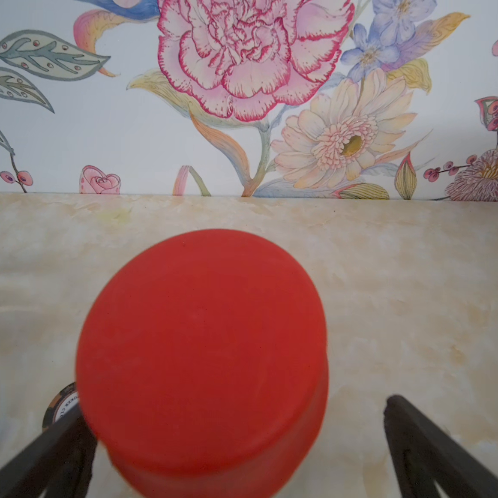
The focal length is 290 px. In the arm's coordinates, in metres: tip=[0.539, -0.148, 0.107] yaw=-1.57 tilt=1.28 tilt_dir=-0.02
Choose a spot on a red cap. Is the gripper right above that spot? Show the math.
Red cap: pixel (203, 361)
Going straight down, the gripper lands at: (244, 414)
Offset right in the picture ≈ -0.012 m
Offset up in the picture ≈ -0.003 m
Picture right, in the arm's axes = (cos(yaw), sin(yaw)) = (cos(-1.57), sin(-1.57)) = (0.001, -1.000)
Picture up, in the arm's axes = (-sin(yaw), cos(yaw)) = (1.000, 0.001)
Move = offset right × picture right + offset up × picture up = -0.012 × (0.001, -1.000) + (-0.003) × (1.000, 0.001) = (-0.003, 0.012) m
New position = tip + move = (0.539, -0.148) + (-0.003, 0.012) = (0.536, -0.136) m
Distance to move = √((-0.003)² + 0.012²) = 0.012 m
Lined up (within 0.02 m)? 0.012 < 0.02, so yes
